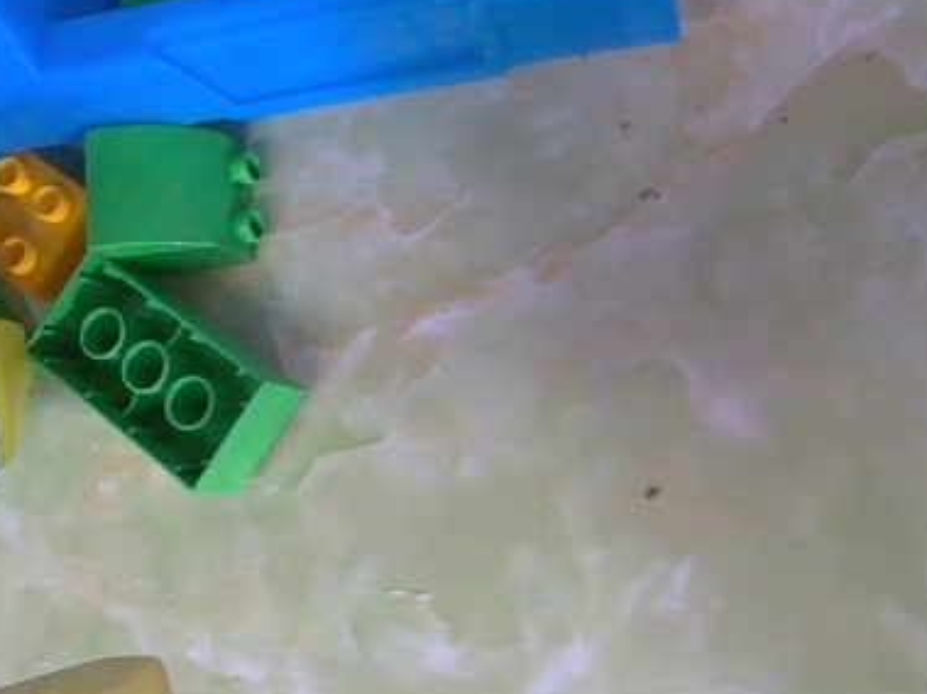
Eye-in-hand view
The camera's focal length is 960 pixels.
For the green brick @ (172, 186), is its width over 6 cm? Reply YES or NO. -> NO
For this image, determine the depth of the green brick @ (172, 186). Measure in centimeters. Digits only. -> 23.6
Checking: how far is the orange brick @ (25, 228) from my camera right now? Measure in centimeters. Digits only. -> 25.0
